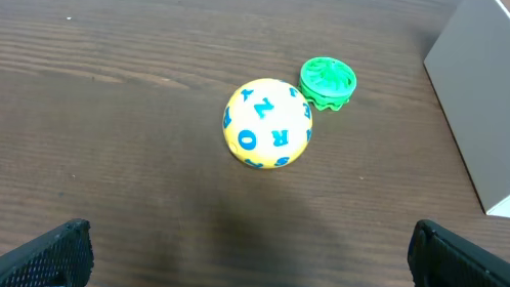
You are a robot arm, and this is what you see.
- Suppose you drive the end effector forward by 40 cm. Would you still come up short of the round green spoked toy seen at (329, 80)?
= no
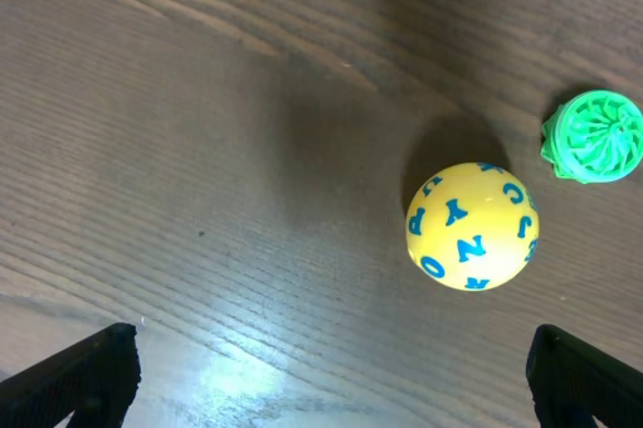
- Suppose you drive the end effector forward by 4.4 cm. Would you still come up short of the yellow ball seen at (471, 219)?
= yes
